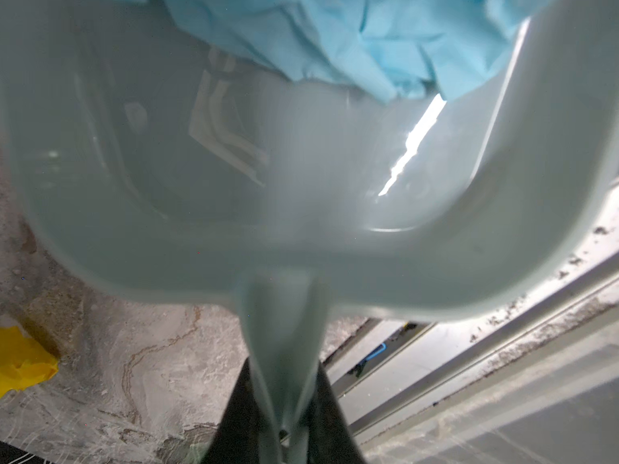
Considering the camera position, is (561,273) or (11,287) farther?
(11,287)

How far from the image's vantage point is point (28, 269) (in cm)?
14.4

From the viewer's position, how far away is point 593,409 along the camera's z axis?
135 mm

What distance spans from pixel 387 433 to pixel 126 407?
20.9 cm

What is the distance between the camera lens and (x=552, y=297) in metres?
0.11

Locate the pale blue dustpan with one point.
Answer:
[199, 161]

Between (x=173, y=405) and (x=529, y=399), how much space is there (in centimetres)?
22.6

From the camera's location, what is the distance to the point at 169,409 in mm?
213

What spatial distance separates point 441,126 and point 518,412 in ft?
0.48

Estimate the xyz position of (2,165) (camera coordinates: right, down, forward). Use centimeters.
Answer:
(-13.8, -2.8, 10.8)

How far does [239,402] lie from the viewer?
0.07m

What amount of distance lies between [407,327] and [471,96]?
96 millimetres

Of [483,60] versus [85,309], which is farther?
[85,309]

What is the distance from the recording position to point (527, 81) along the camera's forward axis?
6.3 cm

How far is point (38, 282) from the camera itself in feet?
0.49

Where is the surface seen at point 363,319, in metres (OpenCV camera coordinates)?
(0.025, 0.038, 0.132)

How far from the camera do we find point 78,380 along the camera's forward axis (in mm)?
210
